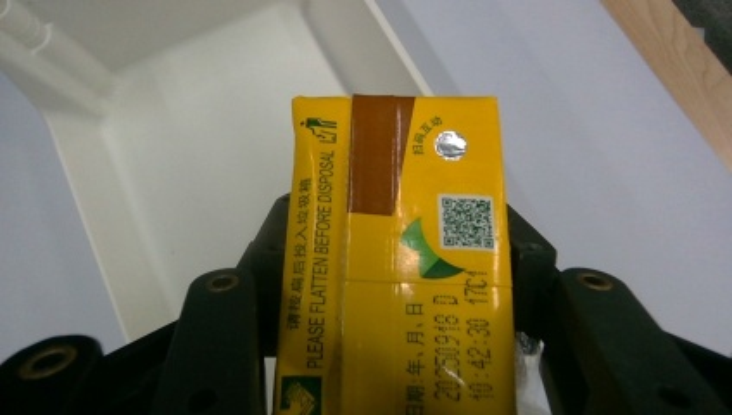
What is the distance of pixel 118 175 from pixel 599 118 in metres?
0.340

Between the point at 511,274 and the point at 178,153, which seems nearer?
the point at 511,274

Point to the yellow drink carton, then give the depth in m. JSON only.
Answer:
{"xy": [401, 260], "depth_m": 0.073}

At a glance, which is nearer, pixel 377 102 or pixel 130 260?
pixel 377 102

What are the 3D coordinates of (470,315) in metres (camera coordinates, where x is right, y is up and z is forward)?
(0.020, -0.020, 0.071)

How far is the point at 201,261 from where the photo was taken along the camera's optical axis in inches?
9.62

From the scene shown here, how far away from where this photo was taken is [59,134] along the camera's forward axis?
0.240 meters

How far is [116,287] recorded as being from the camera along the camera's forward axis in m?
0.219

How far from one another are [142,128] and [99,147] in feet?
0.099

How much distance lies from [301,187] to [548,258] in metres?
0.053

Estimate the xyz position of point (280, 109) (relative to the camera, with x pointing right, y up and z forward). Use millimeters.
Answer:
(-60, 69, 267)

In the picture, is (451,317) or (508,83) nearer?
(451,317)

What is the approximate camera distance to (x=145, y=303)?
0.746 ft

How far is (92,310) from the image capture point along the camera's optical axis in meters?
0.240

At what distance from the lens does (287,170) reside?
0.257m

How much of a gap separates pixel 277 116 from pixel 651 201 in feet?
0.865

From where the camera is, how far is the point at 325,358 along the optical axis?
7.0cm

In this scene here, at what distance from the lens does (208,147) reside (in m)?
0.261
